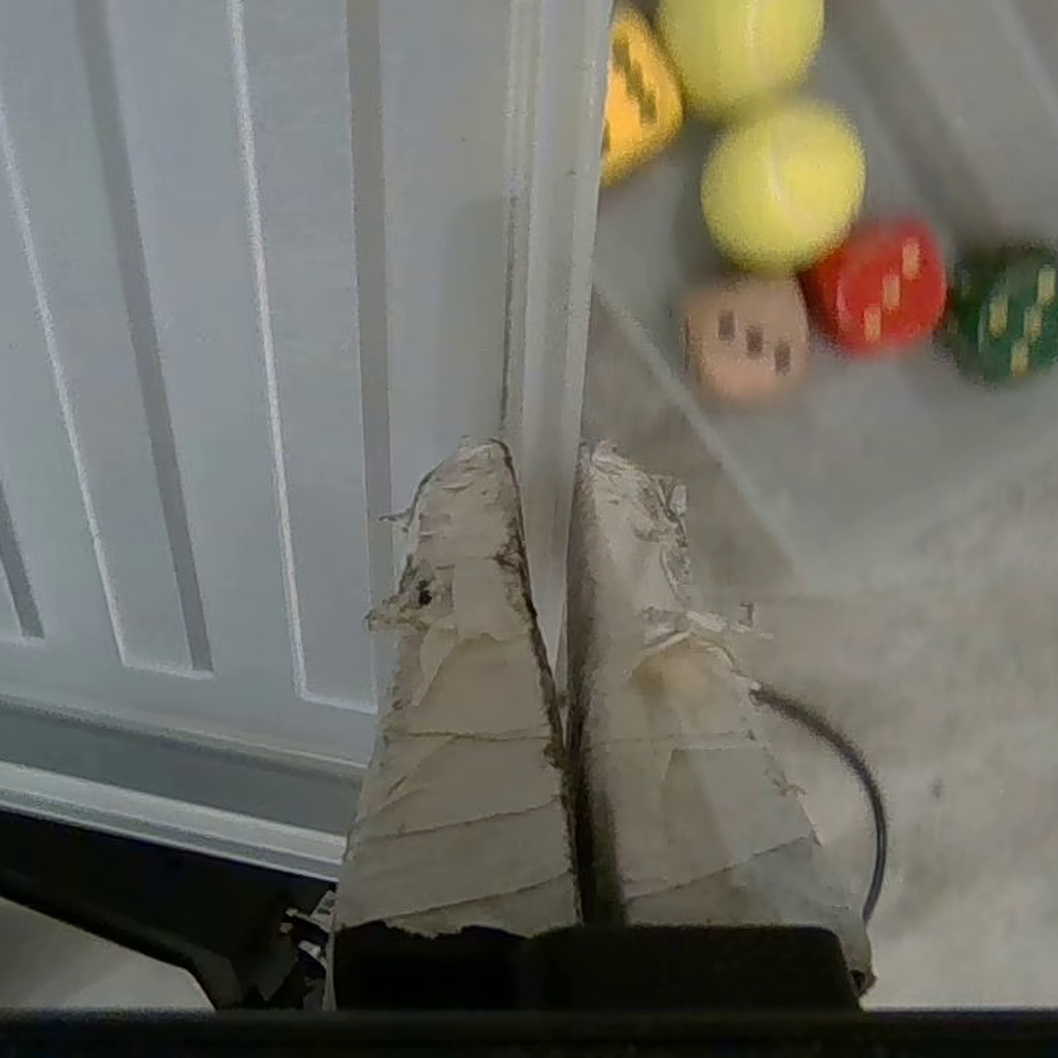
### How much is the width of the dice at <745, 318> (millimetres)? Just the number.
51

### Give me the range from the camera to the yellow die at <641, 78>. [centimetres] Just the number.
35.7

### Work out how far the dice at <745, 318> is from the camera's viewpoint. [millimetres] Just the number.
392

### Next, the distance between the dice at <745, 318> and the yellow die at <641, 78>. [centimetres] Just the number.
10.3

